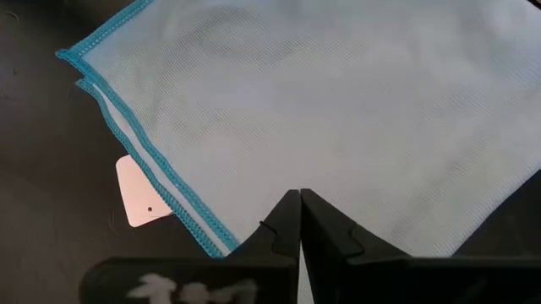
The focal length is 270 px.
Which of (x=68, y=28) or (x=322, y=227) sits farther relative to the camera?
(x=68, y=28)

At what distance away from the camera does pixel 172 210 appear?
0.594 ft

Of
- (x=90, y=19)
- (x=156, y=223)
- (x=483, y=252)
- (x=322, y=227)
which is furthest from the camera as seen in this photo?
(x=90, y=19)

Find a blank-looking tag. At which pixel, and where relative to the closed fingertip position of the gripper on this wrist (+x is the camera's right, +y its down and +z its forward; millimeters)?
(138, 193), offset (-102, 9, 79)

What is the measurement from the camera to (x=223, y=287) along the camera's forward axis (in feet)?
0.116

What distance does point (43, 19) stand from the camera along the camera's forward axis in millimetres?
232

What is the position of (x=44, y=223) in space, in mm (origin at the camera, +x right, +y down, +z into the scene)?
(-165, 50, 196)

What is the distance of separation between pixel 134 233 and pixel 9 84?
17.2cm

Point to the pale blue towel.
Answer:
(339, 110)

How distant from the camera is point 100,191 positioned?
0.636ft

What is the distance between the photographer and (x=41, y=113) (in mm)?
215

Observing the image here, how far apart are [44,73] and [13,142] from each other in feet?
0.198

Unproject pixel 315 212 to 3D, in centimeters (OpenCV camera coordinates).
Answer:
(1.3, 1.7, 8.1)

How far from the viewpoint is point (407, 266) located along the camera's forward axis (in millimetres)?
35

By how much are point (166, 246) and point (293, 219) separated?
133 millimetres

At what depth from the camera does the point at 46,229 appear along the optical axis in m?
0.195

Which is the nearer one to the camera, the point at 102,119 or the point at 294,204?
the point at 294,204

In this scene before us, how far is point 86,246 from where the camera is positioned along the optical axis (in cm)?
18.8
